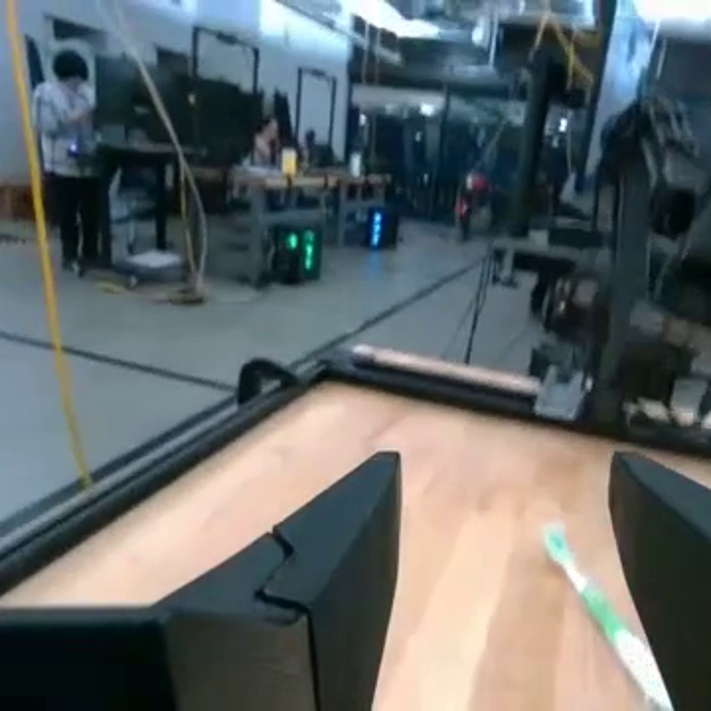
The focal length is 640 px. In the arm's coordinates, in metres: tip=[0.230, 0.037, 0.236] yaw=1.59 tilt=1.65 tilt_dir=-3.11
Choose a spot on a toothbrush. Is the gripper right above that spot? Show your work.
Toothbrush: at (627, 642)
Where the gripper would land: below the image
Gap right in the image ≈ 0.140 m
Gap up in the image ≈ 0.268 m
Image right, in the arm's axes = (cos(yaw), sin(yaw)) = (cos(1.59), sin(1.59)) = (-0.019, 1.000)
Image up, in the arm's axes = (-sin(yaw), cos(yaw)) = (-1.000, -0.019)
Move = gap right · image right + gap up · image up = 0.140 · (-0.019, 1.000) + 0.268 · (-1.000, -0.019) = (-0.271, 0.135) m
Target = tip + move = (0.230, 0.037) + (-0.271, 0.135) = (-0.041, 0.172) m
Length of the move = √((-0.271)² + 0.135²) = 0.303 m
Lined up (within 0.02 m)? 0.303 ≥ 0.02, so no
